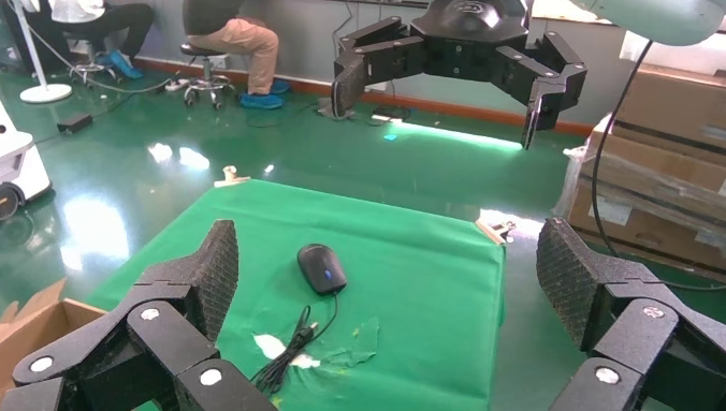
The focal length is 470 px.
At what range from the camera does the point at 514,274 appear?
1970mm

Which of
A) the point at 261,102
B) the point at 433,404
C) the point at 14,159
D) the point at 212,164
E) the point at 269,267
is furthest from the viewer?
the point at 261,102

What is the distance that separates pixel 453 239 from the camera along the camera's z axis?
83.6 cm

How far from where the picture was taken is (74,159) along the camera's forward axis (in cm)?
268.7

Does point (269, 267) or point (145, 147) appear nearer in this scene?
point (269, 267)

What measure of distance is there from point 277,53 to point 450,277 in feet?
9.61

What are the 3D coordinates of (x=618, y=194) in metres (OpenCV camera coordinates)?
(1.040, -0.043, 1.903)

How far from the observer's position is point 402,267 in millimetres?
770

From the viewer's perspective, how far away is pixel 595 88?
2833mm

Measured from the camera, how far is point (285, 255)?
0.79 metres

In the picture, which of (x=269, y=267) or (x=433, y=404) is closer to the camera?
(x=433, y=404)

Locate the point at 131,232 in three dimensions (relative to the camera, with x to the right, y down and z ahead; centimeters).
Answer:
(-106.3, 12.4, 213.1)

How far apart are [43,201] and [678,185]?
2846 mm

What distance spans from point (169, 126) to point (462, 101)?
6.603 ft

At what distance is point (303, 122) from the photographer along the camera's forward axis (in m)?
3.20

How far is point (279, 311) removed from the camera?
2.224 ft

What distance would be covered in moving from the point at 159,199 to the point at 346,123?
1.34m

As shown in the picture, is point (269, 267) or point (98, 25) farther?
point (98, 25)

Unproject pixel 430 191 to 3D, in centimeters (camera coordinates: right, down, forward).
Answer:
(35.7, -7.4, 249.7)

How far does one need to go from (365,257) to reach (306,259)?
0.350ft

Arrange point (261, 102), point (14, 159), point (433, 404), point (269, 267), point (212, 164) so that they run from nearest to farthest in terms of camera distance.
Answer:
1. point (433, 404)
2. point (269, 267)
3. point (14, 159)
4. point (212, 164)
5. point (261, 102)

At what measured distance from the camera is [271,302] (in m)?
0.69

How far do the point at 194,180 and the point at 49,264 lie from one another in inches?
32.10
